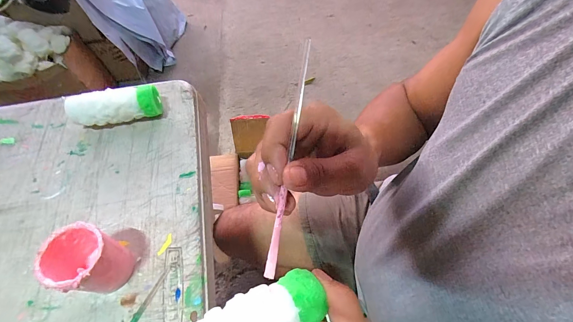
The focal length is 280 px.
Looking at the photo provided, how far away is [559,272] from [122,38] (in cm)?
172.8

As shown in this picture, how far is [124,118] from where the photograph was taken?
1.217ft

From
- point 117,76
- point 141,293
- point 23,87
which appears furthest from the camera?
point 117,76

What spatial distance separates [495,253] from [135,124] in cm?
42.0

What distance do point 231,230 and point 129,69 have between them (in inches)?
53.46

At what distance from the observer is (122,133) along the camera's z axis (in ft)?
1.243

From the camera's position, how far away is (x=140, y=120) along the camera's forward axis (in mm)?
386

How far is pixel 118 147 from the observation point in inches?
14.40

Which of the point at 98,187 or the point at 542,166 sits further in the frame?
the point at 98,187

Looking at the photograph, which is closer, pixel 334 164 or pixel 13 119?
pixel 334 164

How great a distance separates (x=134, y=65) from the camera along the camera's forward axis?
149.0cm

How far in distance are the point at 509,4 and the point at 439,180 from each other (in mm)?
155

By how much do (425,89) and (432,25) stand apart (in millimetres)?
1741

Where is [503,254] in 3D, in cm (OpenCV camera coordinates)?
(16.0, 6.9, 20.7)

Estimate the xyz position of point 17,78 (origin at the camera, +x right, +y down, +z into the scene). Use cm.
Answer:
(-104.9, -32.1, 110.7)

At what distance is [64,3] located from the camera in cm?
64.9

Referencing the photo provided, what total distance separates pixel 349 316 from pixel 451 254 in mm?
117

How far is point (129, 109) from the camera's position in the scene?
36.2 centimetres

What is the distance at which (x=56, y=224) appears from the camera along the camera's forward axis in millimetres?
308

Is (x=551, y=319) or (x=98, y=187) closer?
(x=551, y=319)

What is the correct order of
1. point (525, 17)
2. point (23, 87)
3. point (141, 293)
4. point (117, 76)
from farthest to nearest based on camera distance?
point (117, 76), point (23, 87), point (141, 293), point (525, 17)

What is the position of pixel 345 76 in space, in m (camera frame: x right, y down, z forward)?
(0.318, -0.462, 1.519)

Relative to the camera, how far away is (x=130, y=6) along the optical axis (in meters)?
1.481
